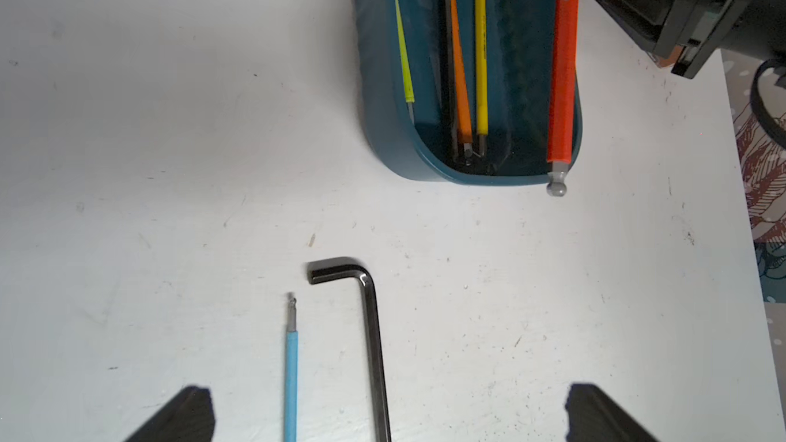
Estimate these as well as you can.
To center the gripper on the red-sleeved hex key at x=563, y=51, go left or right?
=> right
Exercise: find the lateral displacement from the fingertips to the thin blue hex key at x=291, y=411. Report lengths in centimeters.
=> 5.6 cm to the left
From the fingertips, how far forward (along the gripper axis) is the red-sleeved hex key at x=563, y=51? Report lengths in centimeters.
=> 17.5 cm
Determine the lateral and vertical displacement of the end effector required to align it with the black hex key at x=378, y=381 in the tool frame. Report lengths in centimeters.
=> 0.8 cm to the left and 12.7 cm down
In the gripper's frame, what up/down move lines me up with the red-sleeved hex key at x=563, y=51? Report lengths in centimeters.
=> 4.8 cm up
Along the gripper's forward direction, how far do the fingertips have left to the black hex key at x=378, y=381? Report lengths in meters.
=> 0.102 m
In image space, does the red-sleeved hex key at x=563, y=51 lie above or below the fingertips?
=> above
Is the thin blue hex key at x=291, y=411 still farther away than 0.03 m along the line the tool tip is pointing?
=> yep
